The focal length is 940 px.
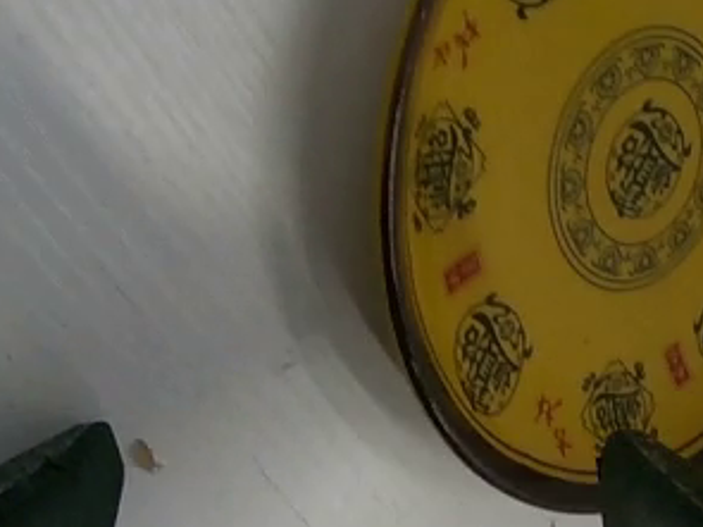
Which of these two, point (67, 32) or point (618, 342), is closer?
point (67, 32)

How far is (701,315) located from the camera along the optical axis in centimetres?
21.6

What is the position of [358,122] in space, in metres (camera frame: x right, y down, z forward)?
(0.001, -0.023, 0.160)

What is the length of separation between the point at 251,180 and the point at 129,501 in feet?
0.187

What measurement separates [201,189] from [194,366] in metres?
0.029

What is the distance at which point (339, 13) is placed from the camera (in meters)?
0.155

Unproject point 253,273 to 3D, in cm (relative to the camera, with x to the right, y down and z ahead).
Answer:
(-1.6, 0.2, 15.8)

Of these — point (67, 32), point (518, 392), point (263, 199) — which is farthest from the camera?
point (518, 392)

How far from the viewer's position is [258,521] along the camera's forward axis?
17.0 centimetres

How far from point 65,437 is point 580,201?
0.356ft

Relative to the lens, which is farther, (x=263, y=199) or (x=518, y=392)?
(x=518, y=392)

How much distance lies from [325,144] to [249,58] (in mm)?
19

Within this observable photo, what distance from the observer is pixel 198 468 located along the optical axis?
161 millimetres

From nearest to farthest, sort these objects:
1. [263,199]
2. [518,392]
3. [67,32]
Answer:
1. [67,32]
2. [263,199]
3. [518,392]

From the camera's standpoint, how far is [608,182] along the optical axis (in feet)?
0.626

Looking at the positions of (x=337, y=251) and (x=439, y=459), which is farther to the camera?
(x=439, y=459)

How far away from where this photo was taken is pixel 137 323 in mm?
149

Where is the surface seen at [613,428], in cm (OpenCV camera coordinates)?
(5.9, 3.7, 20.6)

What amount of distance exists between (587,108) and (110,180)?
93 millimetres

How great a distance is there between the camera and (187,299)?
0.500ft

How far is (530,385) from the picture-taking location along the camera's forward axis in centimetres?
19.0

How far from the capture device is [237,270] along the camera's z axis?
15.6 cm

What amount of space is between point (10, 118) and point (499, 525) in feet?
0.436
